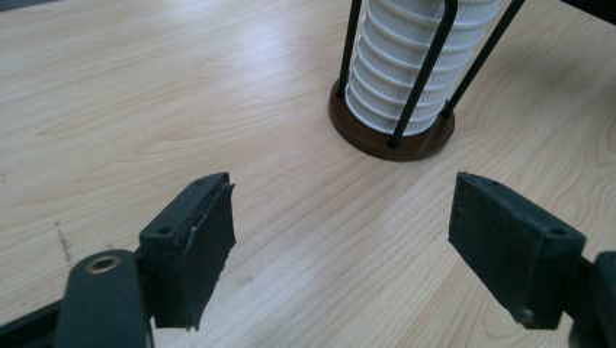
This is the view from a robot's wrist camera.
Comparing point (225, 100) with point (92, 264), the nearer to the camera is point (92, 264).
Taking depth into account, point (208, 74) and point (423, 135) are 19.4 cm apart.
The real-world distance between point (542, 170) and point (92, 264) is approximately 30.7 cm.
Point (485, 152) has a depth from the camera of 26.3 cm.
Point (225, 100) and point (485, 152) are 22.3 cm apart.
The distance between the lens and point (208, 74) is 28.4 cm.
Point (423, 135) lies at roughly 25.1 cm from the camera.
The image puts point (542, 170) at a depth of 25.8 cm.
